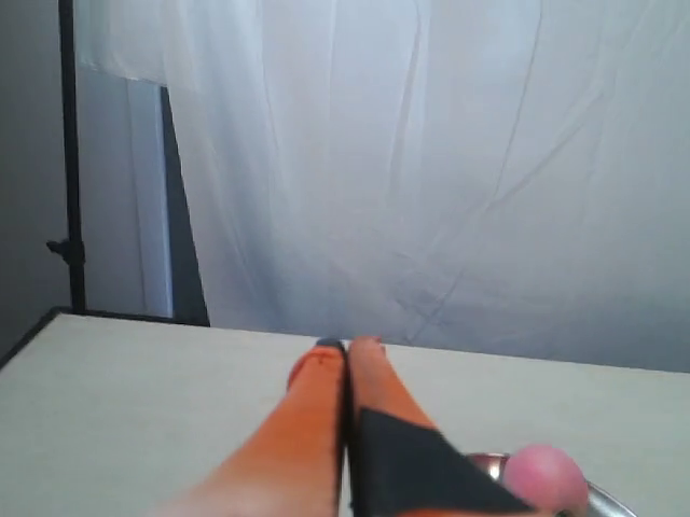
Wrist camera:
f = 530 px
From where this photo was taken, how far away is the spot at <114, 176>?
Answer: 98.3 centimetres.
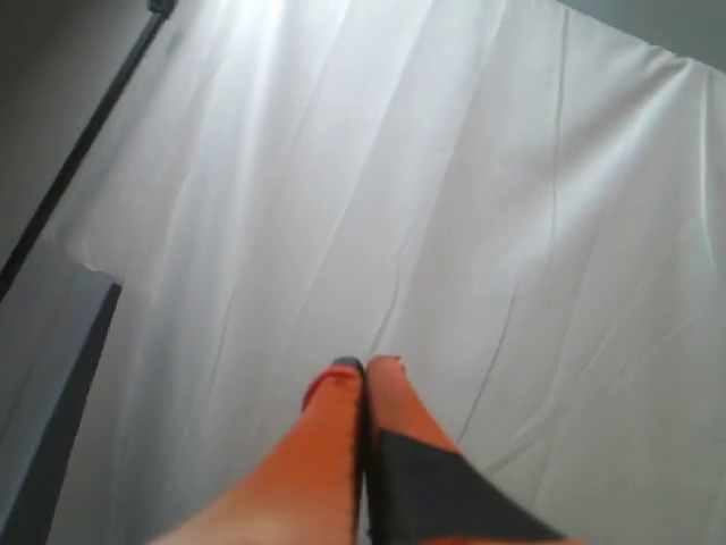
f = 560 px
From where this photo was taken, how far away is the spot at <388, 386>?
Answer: 10.0 centimetres.
